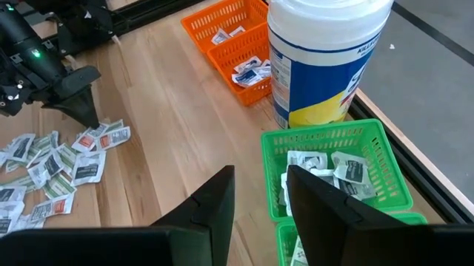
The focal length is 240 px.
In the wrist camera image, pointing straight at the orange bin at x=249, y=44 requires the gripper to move up.
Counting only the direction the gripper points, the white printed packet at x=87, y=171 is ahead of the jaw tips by 9 inches.
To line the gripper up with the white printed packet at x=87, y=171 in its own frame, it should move 10 inches to the left and 5 inches down.
